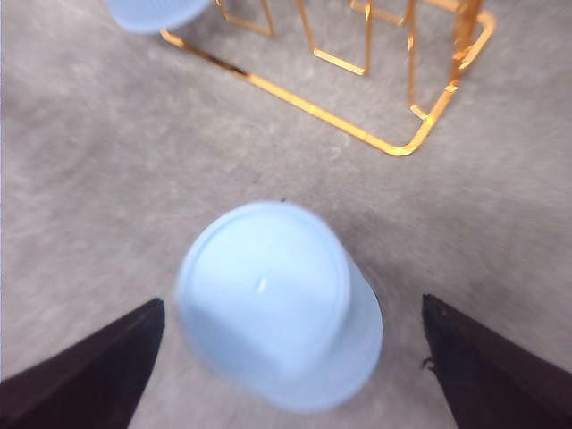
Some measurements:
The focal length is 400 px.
Depth of the standing cup seen at column 273, row 299 from the viewer? Answer in metres. 0.12 metres
To pick up the standing cup seen at column 273, row 299, how wide is it across? Answer in metres. 0.05 metres
